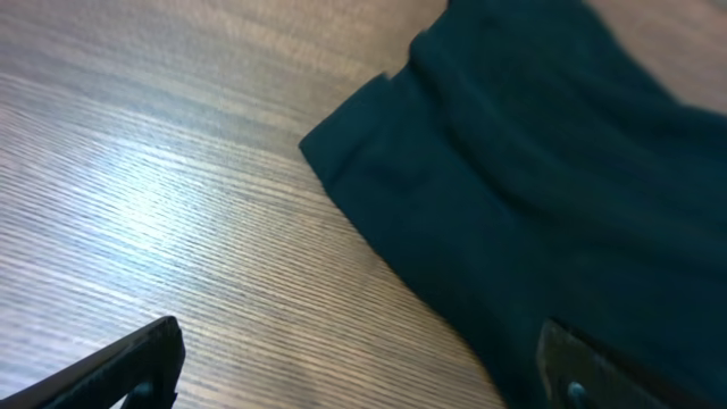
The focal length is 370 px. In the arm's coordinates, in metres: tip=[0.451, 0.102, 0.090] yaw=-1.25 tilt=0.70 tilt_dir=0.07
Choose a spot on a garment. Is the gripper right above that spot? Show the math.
Garment: pixel (516, 165)
Going straight down, the gripper lands at: (322, 312)
Offset right in the picture: about 0.116 m
Offset up in the picture: about 0.087 m
Picture right, in the arm's axes = (cos(yaw), sin(yaw)) = (cos(-1.25), sin(-1.25)) = (0.315, -0.949)
Picture up, in the arm's axes = (-sin(yaw), cos(yaw)) = (0.949, 0.315)
Move = offset right * picture right + offset up * picture up = 0.116 * (0.315, -0.949) + 0.087 * (0.949, 0.315) = (0.119, -0.083) m
New position = tip + move = (0.451, 0.102) + (0.119, -0.083) = (0.570, 0.019) m
Distance to move = sqrt(0.119^2 + (-0.083)^2) = 0.145 m
Lined up (within 0.02 m)? 0.145 >= 0.02, so no
